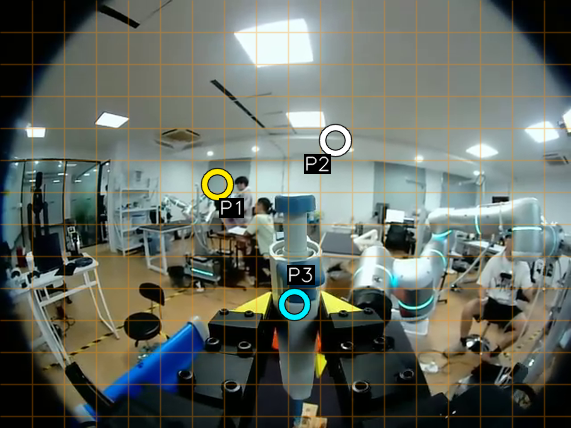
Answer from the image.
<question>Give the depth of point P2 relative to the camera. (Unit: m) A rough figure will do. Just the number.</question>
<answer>3.6</answer>
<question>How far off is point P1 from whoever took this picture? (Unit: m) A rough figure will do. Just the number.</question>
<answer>5.9</answer>
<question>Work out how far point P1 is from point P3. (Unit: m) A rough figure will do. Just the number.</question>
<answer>6.5</answer>
